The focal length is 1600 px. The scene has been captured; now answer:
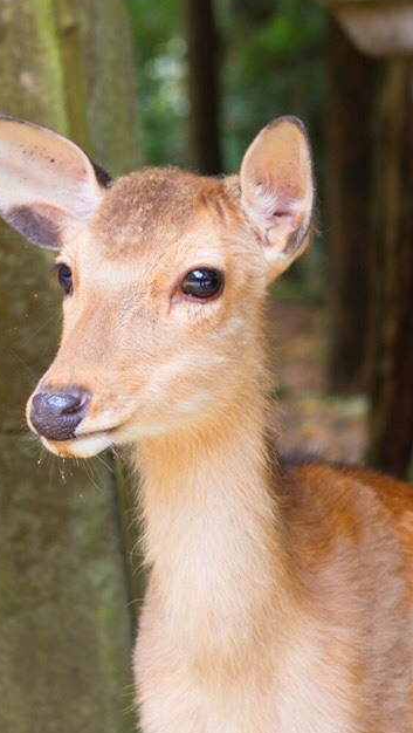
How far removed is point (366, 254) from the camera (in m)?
13.0

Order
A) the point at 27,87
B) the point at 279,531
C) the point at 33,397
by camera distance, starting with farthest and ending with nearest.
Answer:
the point at 27,87 > the point at 279,531 > the point at 33,397

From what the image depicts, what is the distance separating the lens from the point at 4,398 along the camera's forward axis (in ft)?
17.1

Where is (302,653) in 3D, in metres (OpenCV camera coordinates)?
(0.23, 0.68, 3.76)

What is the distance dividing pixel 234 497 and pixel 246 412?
0.66 ft

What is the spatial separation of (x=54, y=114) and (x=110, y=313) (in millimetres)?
1754

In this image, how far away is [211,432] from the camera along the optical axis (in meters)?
3.68

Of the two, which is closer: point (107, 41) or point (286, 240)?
point (286, 240)

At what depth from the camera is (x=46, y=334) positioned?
5199 millimetres

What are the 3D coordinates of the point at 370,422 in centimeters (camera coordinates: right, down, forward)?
(102, 35, 996)

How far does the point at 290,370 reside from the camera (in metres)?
15.2

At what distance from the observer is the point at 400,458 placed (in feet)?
31.8

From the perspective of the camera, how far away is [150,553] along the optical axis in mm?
3802

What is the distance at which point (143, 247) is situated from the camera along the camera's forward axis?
360cm

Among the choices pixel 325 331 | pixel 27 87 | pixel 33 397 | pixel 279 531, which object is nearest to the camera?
pixel 33 397

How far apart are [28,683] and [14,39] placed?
209 cm

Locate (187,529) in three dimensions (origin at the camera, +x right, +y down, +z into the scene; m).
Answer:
(-0.04, 0.38, 3.70)

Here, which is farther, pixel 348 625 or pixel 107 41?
pixel 107 41

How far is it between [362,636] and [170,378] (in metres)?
0.87

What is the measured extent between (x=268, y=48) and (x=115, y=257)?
1288 cm

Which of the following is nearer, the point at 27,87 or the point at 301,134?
the point at 301,134

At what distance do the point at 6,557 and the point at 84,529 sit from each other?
0.94ft

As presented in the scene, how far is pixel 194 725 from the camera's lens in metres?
3.80
